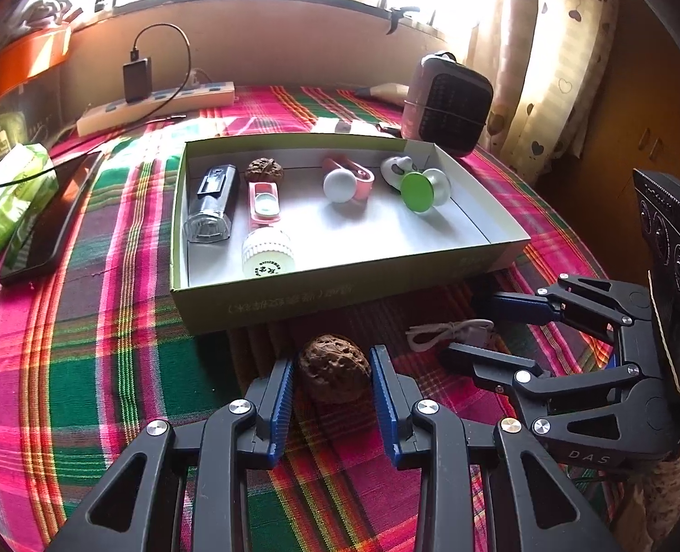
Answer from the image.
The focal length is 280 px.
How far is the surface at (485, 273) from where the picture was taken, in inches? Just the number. 7.9
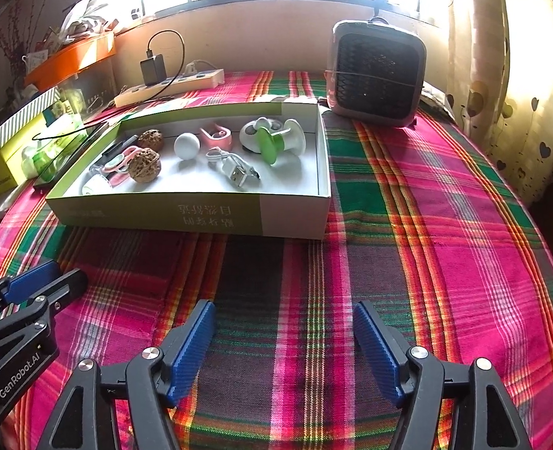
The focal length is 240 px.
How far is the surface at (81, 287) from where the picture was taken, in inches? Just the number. 4.8
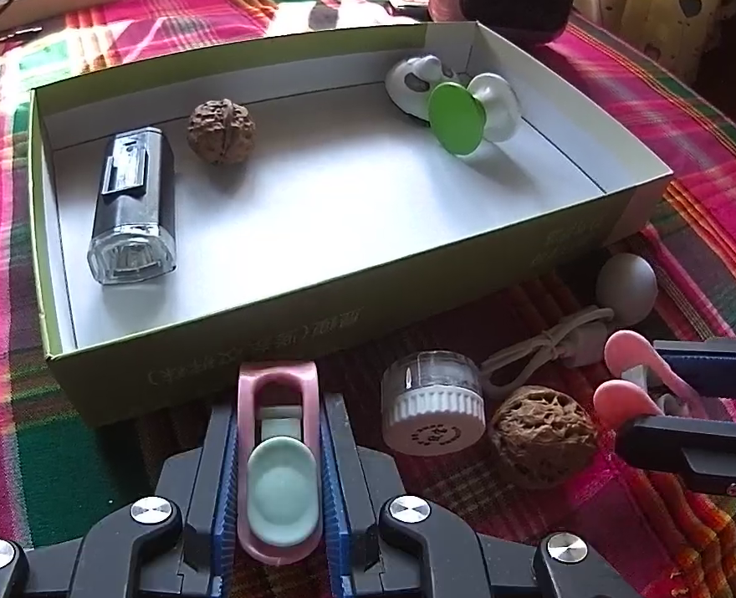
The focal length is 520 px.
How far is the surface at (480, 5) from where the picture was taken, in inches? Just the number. 12.0
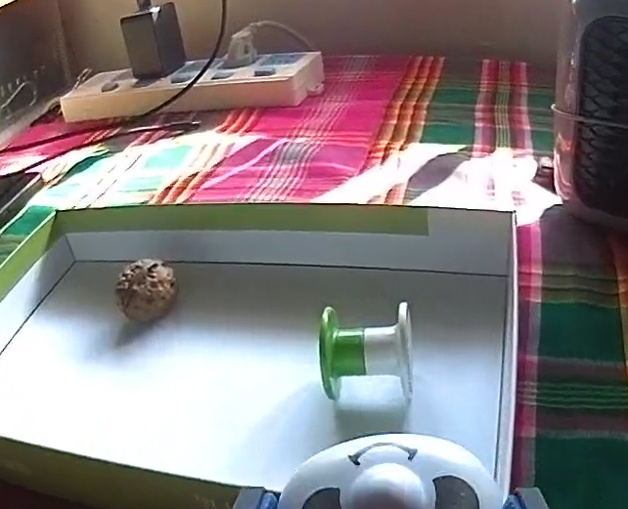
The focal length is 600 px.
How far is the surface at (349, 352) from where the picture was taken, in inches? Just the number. 8.1
